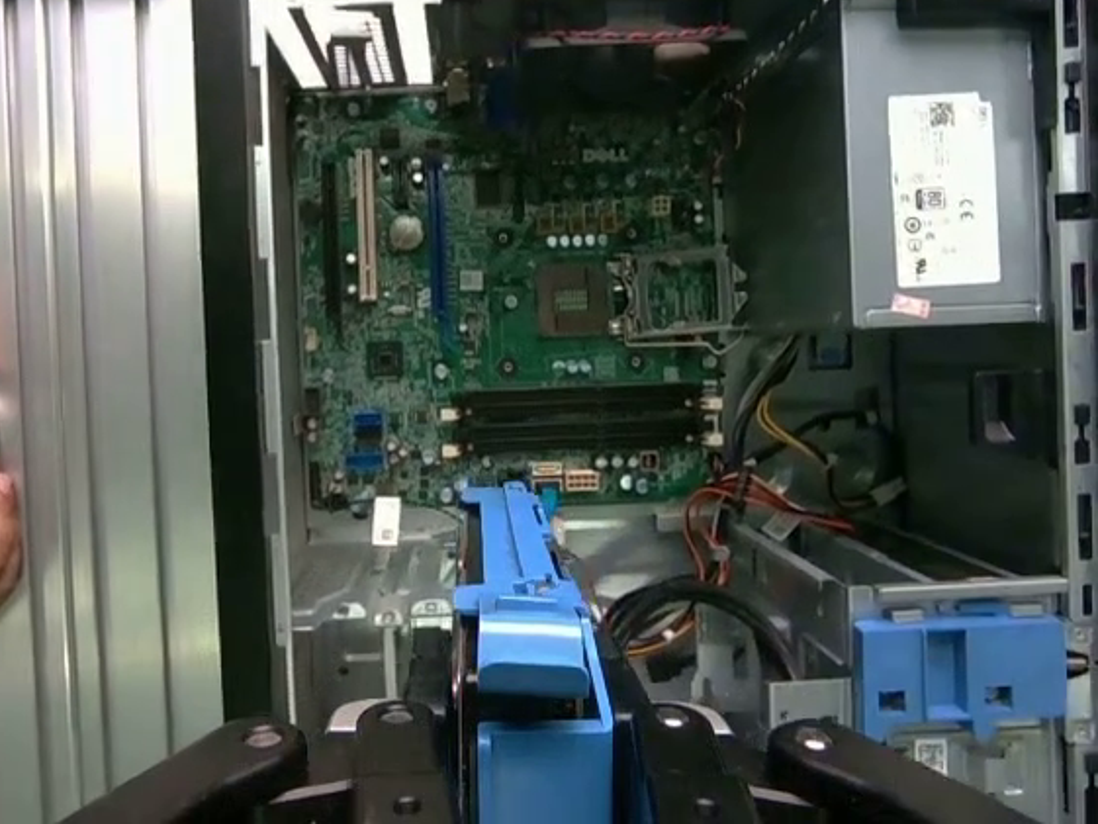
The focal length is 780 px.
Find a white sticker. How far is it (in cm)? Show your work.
Location: (944, 157)
Edge pixels: (940, 94), (949, 284)
Apparent size = √((949 − 940)² + (284 − 94)²) = 190 px
True size ≈ 7.8 cm
Depth = focal length × true size ÷ apparent size = 780 × 7.8 ÷ 190 = 32.0 cm
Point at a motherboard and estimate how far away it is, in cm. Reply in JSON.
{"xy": [513, 276], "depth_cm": 45.4}
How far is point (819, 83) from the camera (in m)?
0.334
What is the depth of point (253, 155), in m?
0.301
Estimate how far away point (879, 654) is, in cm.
30.3
